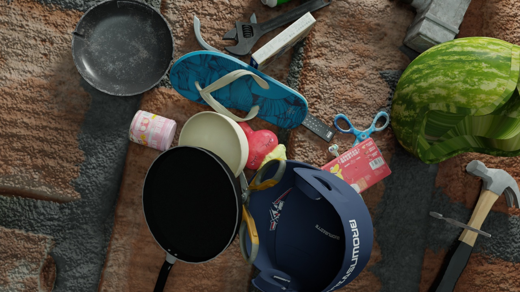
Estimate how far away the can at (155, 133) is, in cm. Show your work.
Opposite edges: (130, 123), (173, 137)
True size across the line of sight ≈ 9.1 cm
Size in pixels = √((173 − 130)² + (137 − 123)²) = 45 px
Focal length ≈ 370 px
Distance = focal length × true size ÷ size in pixels = 370 × 9.1 ÷ 45 = 74.8 cm
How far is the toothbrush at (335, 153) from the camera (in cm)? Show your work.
Opposite edges: (334, 144), (360, 196)
True size across the line of sight ≈ 12.6 cm
Size in pixels = √((360 − 334)² + (196 − 144)²) = 58 px
Distance = focal length × true size ÷ size in pixels = 370 × 12.6 ÷ 58 = 80.4 cm
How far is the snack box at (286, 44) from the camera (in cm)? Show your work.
Opposite edges: (250, 65), (313, 17)
True size across the line of sight ≈ 16.6 cm
Size in pixels = √((313 − 250)² + (65 − 17)²) = 79 px
Distance = focal length × true size ÷ size in pixels = 370 × 16.6 ÷ 79 = 77.7 cm
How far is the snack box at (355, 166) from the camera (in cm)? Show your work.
Opposite edges: (322, 169), (371, 137)
True size across the line of sight ≈ 12.4 cm
Size in pixels = √((371 − 322)² + (169 − 137)²) = 59 px
Distance = focal length × true size ÷ size in pixels = 370 × 12.4 ÷ 59 = 77.8 cm
